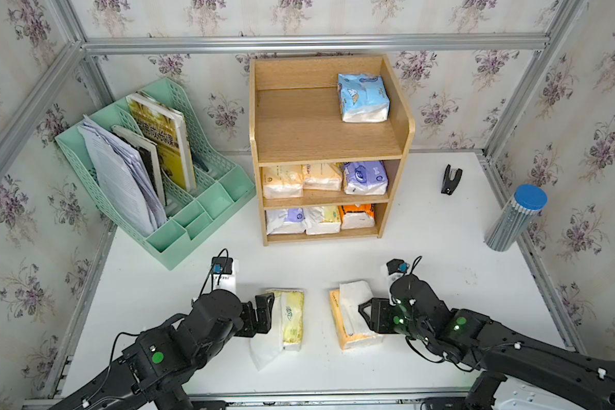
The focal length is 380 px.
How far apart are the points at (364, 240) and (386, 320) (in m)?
0.302
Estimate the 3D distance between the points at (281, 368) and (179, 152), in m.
0.588
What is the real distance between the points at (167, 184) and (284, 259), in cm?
39.8
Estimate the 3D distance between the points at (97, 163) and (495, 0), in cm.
106.4
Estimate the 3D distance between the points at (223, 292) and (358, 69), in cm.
59.9
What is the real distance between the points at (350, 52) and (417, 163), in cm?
42.0
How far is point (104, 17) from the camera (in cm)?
92.1
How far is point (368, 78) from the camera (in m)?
0.880
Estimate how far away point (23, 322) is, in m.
0.786
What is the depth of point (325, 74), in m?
0.899
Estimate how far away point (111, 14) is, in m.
0.919
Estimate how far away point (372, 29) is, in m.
0.971
